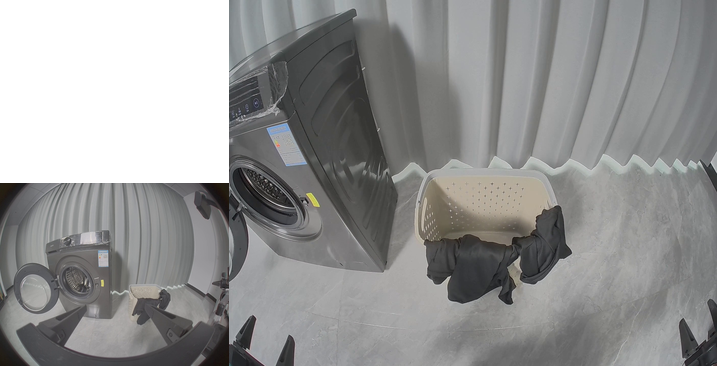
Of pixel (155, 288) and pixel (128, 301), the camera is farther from pixel (128, 301).
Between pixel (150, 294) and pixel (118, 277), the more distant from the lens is pixel (118, 277).
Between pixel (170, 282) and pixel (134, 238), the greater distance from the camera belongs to pixel (170, 282).
